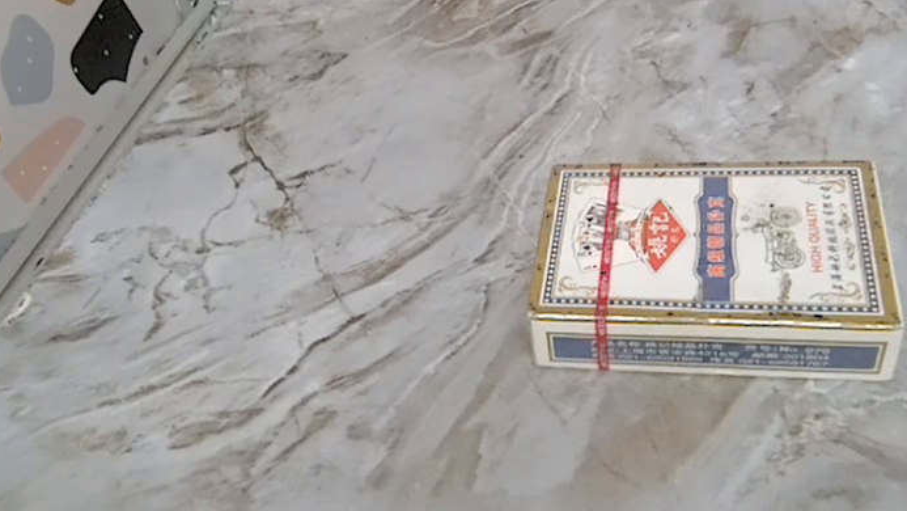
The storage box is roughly 5.8cm across.
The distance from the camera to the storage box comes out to 22.4cm.
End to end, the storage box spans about 8.5cm.
